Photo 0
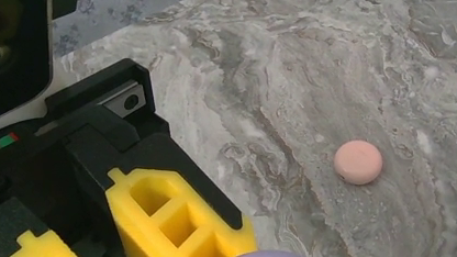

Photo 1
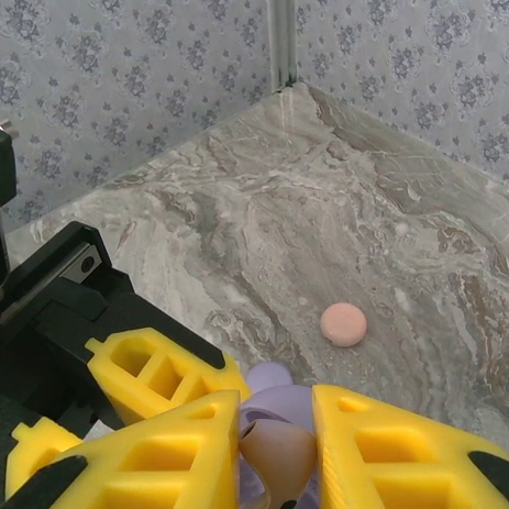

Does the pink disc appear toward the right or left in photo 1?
Right.

